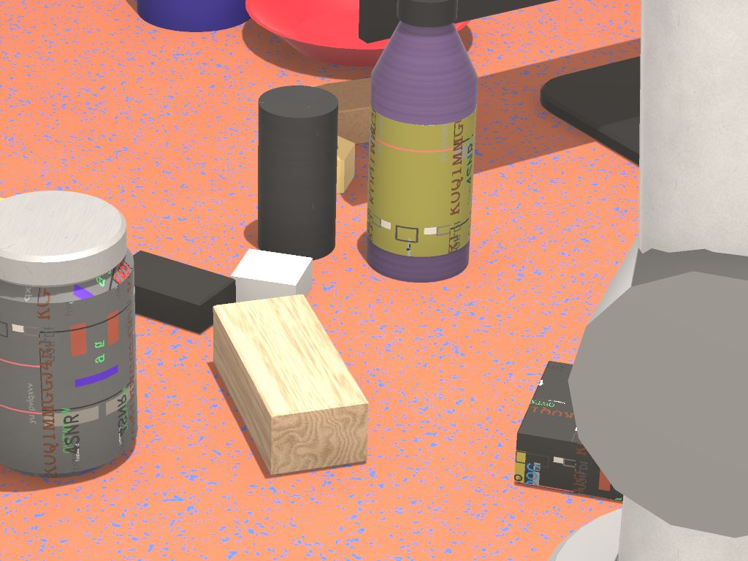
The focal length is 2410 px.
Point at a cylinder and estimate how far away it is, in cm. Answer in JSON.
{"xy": [297, 171], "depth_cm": 122.9}
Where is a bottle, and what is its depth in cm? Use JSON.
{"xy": [421, 147], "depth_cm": 120.1}
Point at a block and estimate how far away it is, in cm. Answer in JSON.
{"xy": [290, 384], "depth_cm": 107.9}
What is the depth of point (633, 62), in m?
1.475
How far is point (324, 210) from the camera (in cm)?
124.6
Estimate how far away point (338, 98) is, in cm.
138.4
